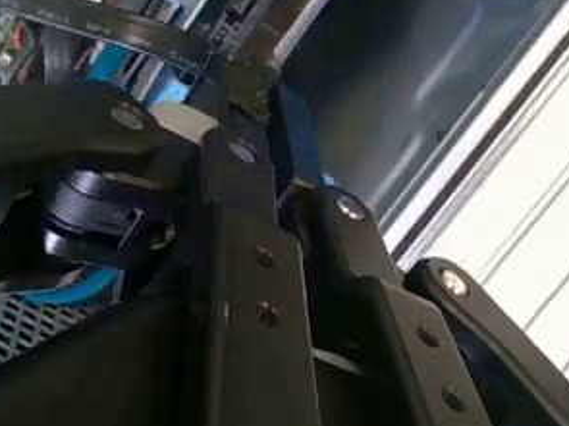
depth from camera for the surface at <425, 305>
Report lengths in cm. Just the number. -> 10.2
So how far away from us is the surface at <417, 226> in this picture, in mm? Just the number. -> 194
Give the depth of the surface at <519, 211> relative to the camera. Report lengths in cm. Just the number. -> 39.9
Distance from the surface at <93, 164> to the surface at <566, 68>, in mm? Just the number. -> 324
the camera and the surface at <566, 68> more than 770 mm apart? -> no
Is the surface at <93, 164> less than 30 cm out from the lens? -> yes
